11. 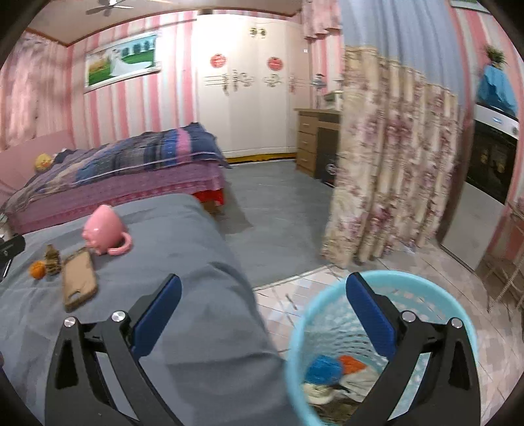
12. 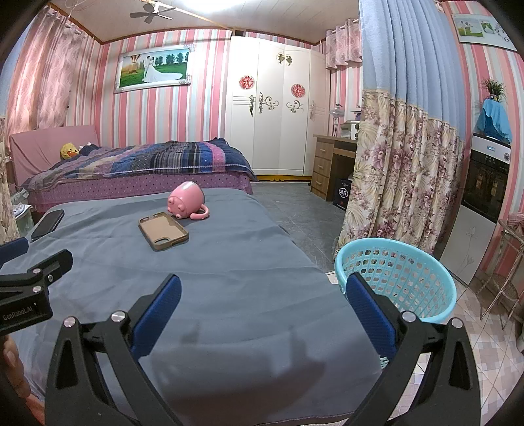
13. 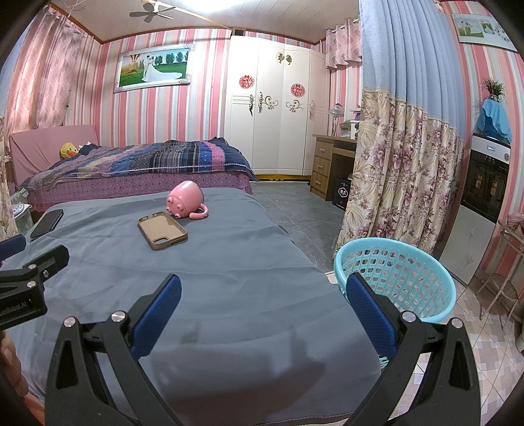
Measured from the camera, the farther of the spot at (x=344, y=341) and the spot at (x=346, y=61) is the spot at (x=346, y=61).
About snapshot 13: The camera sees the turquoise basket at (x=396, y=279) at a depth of 0.38 m.
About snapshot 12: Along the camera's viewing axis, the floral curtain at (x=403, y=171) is 0.82 m out.
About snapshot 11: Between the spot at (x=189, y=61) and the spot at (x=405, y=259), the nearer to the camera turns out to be the spot at (x=405, y=259).
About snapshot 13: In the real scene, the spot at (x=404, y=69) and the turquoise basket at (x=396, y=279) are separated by 0.96 m, point to point.
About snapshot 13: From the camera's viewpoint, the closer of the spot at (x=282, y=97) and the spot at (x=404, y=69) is the spot at (x=404, y=69).
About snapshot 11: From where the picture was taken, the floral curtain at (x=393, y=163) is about 0.67 m away.
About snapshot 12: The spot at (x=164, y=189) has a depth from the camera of 1.25 m.
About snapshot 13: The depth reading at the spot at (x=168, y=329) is 0.19 m.
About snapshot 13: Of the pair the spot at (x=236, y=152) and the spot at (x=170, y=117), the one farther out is the spot at (x=170, y=117).
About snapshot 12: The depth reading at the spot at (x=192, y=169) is 1.25 m.
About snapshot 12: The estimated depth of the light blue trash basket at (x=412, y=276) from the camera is 0.35 m.
